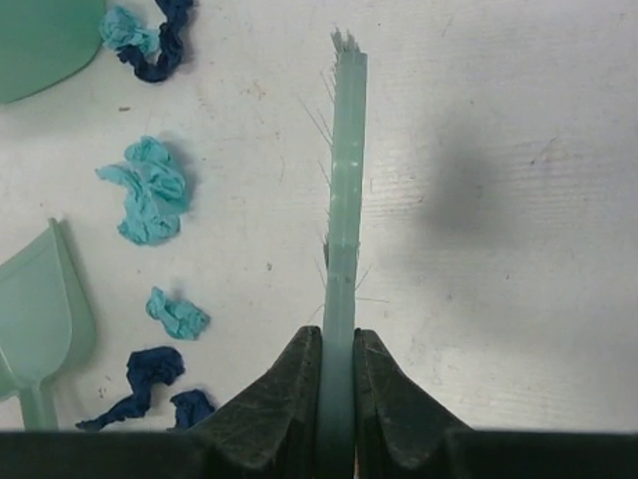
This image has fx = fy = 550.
The camera is separated from the thin bristled brush near 347,174 by 16.5 cm.
Straight-line distance, point 158,217 to the thin bristled brush near 347,174: 29.1 cm.
Looking through the camera, point 358,315 is about 36.5 cm away.
When point 13,177 and point 158,217 are compared by camera distance, the farther is point 13,177.
